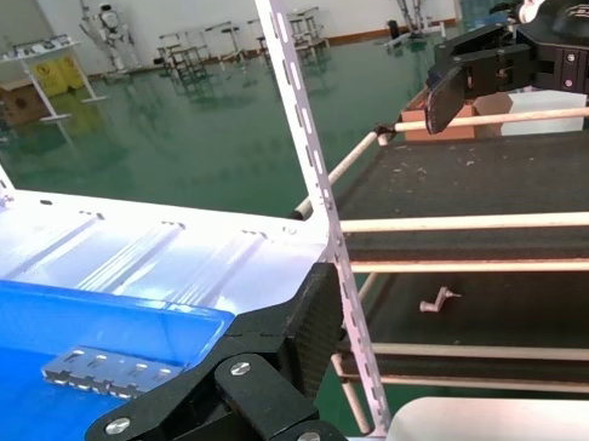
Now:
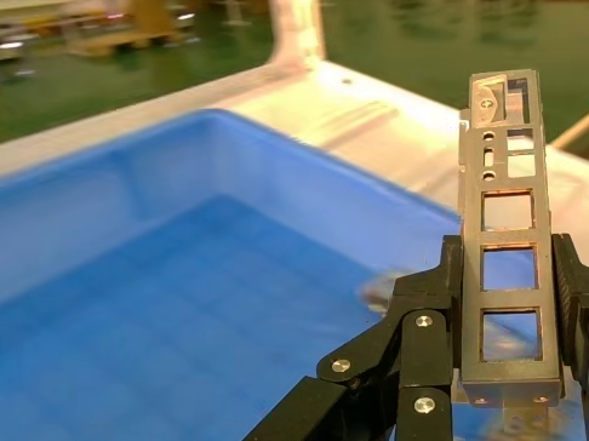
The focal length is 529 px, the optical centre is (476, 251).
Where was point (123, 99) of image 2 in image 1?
out of view
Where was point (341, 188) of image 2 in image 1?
[8, 300]
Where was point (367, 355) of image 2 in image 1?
on the gripper
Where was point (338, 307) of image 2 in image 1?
[21, 390]
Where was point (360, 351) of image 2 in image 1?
on the gripper
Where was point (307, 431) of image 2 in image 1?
on the gripper
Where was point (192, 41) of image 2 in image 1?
out of view
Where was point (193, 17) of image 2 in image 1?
out of view
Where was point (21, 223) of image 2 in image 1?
out of view
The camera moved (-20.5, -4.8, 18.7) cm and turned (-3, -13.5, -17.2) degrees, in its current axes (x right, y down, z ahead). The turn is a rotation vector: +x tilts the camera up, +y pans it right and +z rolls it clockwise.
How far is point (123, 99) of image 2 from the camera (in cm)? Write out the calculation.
In image 1: out of view, so can't triangulate
Estimated depth: about 323.8 cm
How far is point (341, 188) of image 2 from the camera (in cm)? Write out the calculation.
In image 1: (8, 300)
Lens distortion: too large to triangulate
Estimated depth: about 39.1 cm
